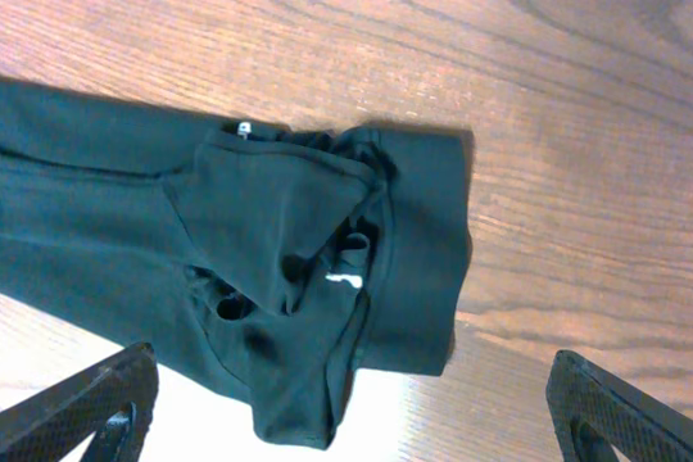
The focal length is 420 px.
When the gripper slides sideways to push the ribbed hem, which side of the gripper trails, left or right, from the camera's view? left
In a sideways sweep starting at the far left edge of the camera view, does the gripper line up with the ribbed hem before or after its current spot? after
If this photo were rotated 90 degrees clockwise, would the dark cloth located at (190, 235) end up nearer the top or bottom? top
